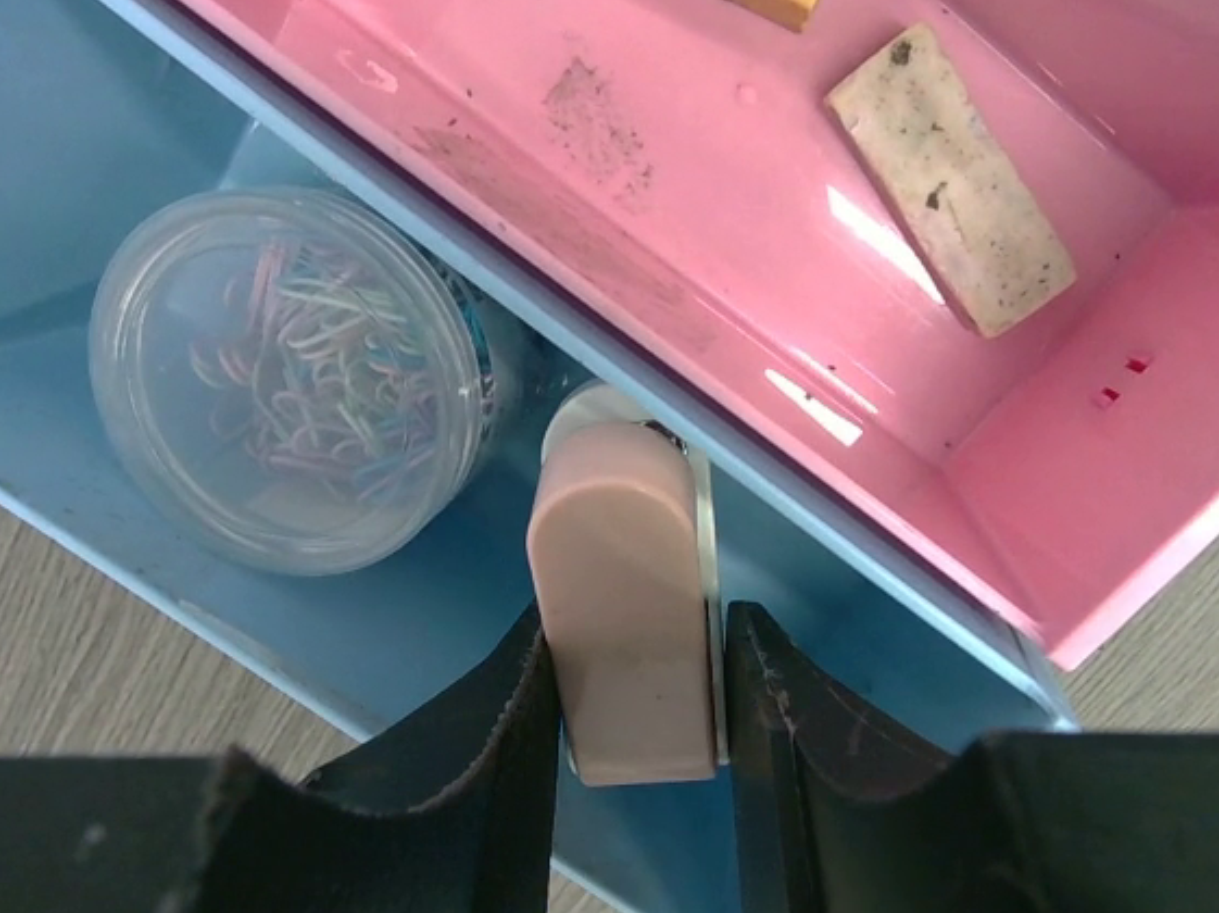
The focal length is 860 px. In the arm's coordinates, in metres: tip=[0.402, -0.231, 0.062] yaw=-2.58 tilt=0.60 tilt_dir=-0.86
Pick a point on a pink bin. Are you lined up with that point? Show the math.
Pink bin: at (631, 129)
Going straight down, the gripper lands at: (654, 609)
Gap right in the picture ≈ -0.009 m
Gap up in the picture ≈ 0.084 m
Picture right, in the arm's axes = (cos(yaw), sin(yaw)) = (cos(-2.58), sin(-2.58)) = (-0.846, -0.533)
Picture up, in the arm's axes = (-sin(yaw), cos(yaw)) = (0.533, -0.846)
Move = gap right × picture right + gap up × picture up = -0.009 × (-0.846, -0.533) + 0.084 × (0.533, -0.846) = (0.052, -0.066) m
New position = tip + move = (0.402, -0.231) + (0.052, -0.066) = (0.454, -0.297) m
Length of the move = √(0.052² + (-0.066)²) = 0.084 m
Lined up (within 0.02 m)? 0.084 ≥ 0.02, so no
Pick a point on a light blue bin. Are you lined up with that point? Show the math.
Light blue bin: at (103, 129)
Going straight down, the gripper lands at: (654, 609)
Gap right in the picture ≈ -0.086 m
Gap up in the picture ≈ 0.079 m
Picture right, in the arm's axes = (cos(yaw), sin(yaw)) = (cos(-2.58), sin(-2.58)) = (-0.846, -0.533)
Picture up, in the arm's axes = (-sin(yaw), cos(yaw)) = (0.533, -0.846)
Move = gap right × picture right + gap up × picture up = -0.086 × (-0.846, -0.533) + 0.079 × (0.533, -0.846) = (0.115, -0.021) m
New position = tip + move = (0.402, -0.231) + (0.115, -0.021) = (0.517, -0.252) m
Length of the move = √(0.115² + (-0.021)²) = 0.117 m
Lined up (within 0.02 m)? 0.117 ≥ 0.02, so no
